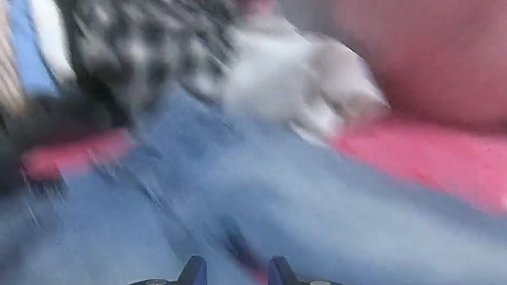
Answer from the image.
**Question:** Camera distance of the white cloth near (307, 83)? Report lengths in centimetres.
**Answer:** 45.4 cm

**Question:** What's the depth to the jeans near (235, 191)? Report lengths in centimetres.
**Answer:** 35.9 cm

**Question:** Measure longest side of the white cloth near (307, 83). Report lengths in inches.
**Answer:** 8.1 in

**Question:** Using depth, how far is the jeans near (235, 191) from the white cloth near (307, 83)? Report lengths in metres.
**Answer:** 0.180 m

